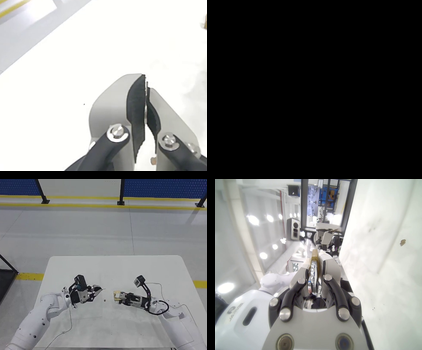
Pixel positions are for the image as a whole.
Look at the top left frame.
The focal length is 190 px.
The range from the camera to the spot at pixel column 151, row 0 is 0.547 meters.
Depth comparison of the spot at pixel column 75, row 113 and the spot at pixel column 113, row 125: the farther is the spot at pixel column 75, row 113.
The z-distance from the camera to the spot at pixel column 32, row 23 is 1.915 meters.
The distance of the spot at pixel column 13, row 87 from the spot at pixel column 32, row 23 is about 1.689 meters.
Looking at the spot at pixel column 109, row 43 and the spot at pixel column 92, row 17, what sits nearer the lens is the spot at pixel column 109, row 43.
